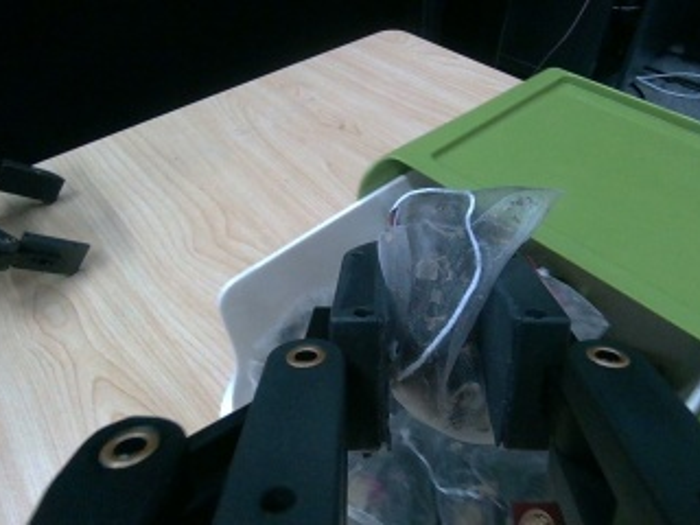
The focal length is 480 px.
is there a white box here Yes
